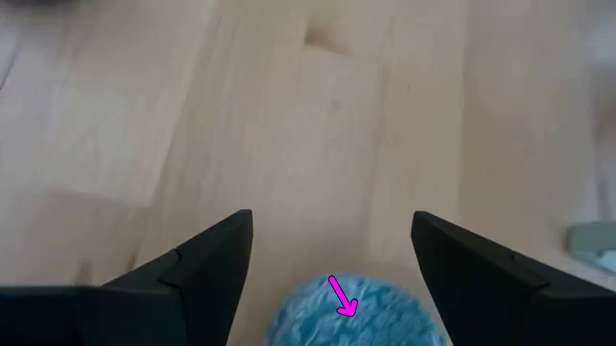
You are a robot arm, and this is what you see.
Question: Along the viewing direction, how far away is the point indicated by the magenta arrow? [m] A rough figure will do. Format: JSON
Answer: {"value_m": 0.10}

